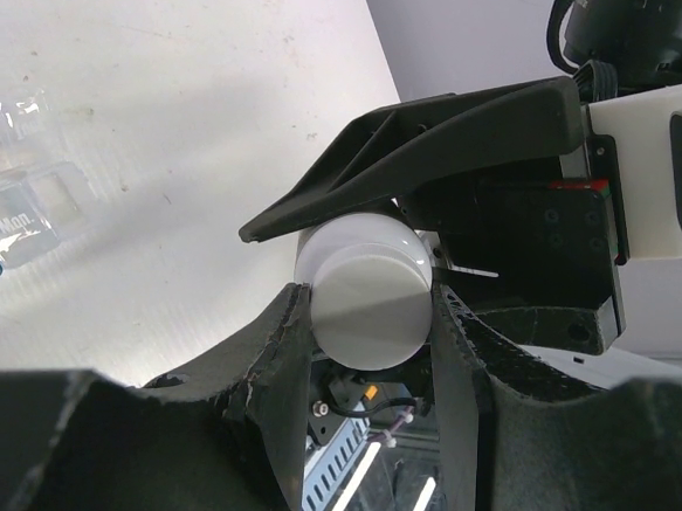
From the fingertips, the distance to the white round-capped plastic bottle comes to 1.6 cm.
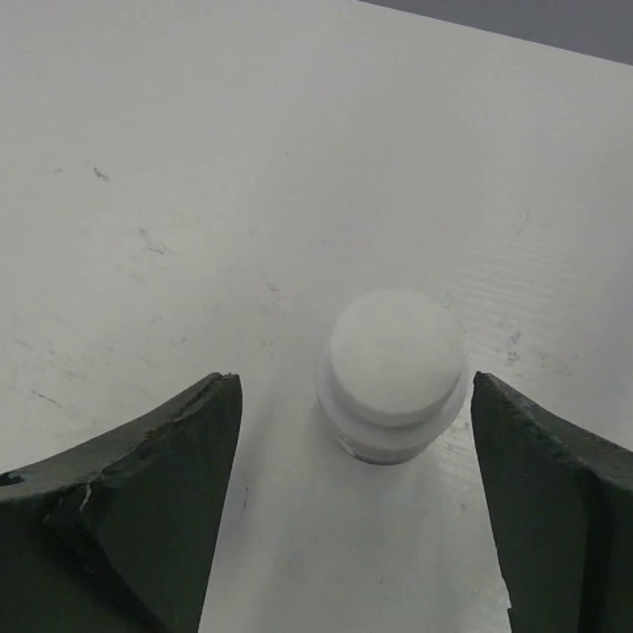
From the fingertips, the distance to the white cap comes to 1.4 cm.
